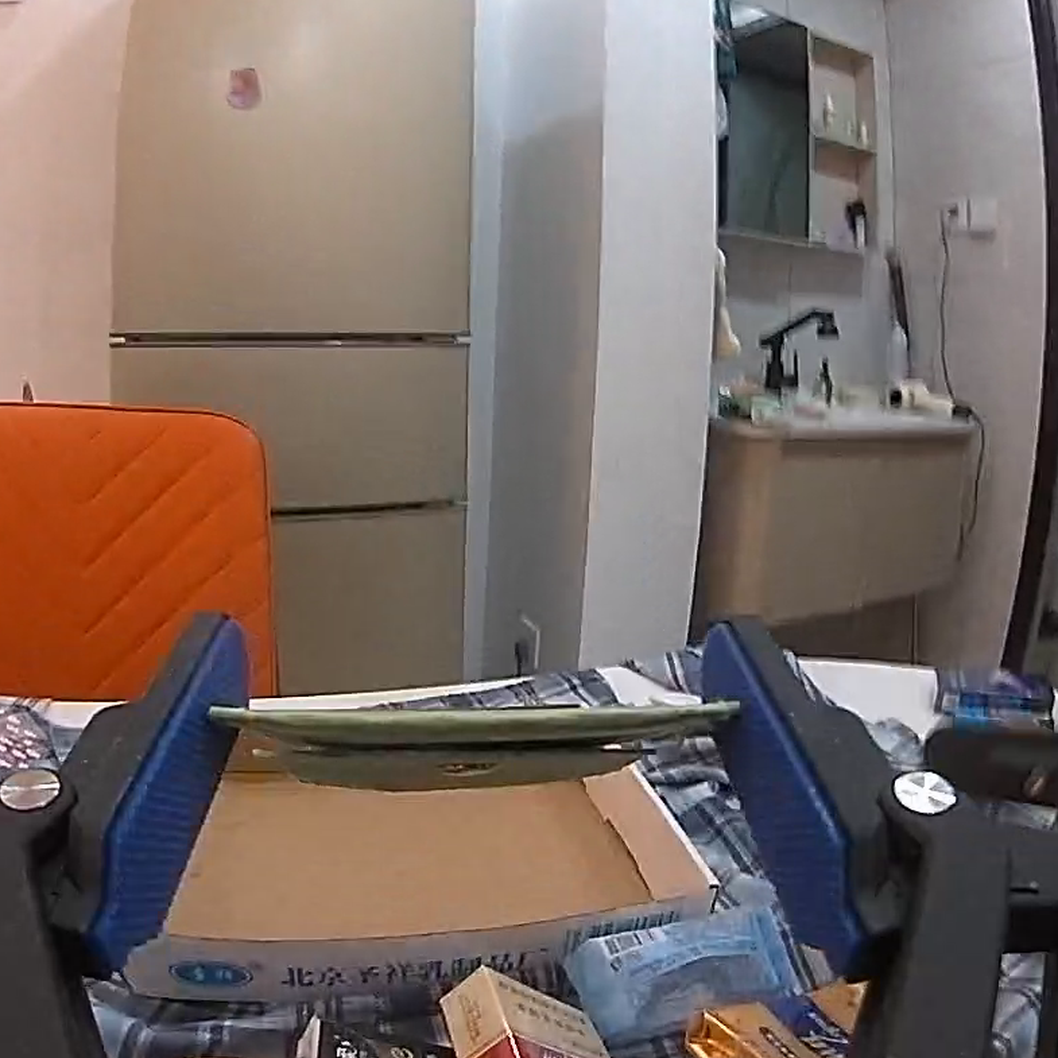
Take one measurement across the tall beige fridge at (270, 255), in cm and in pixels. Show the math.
Real size ~ 51.3 cm
Opposite edges: (114, 253), (470, 259)
Size in the image = sqrt((470 - 114)**2 + (259 - 253)**2) = 356 px
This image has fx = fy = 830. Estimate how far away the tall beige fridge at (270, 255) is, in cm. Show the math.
Depth = focal length * real size / size in the image = 830 * 51.3 / 356 = 119.6 cm
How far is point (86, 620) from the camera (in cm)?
67.7
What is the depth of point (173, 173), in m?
1.058
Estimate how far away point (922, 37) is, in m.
1.988
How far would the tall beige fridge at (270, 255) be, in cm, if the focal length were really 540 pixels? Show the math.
Depth = focal length * real size / size in the image = 540 * 51.3 / 356 = 77.8 cm
